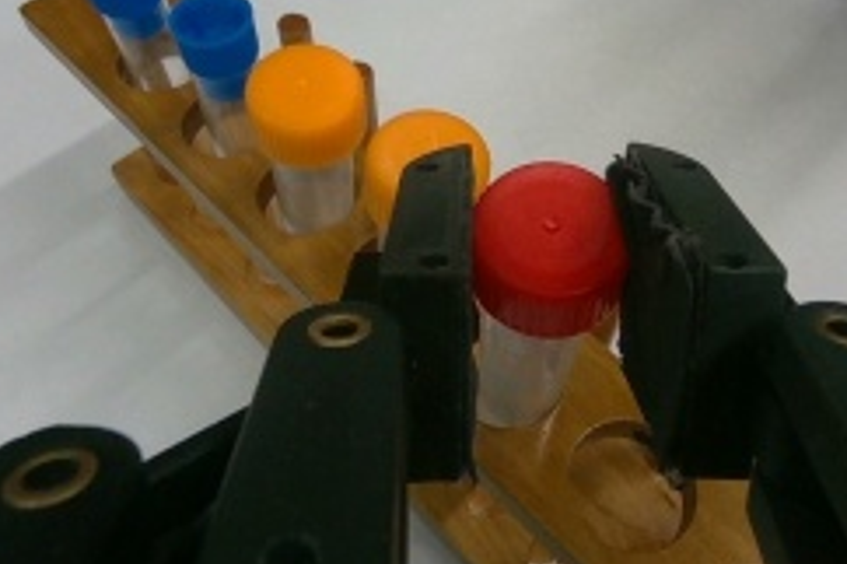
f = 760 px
In terms of distance to the camera, between the red cap at (551, 246) and the orange cap at (302, 92) the larger belongs to the orange cap.
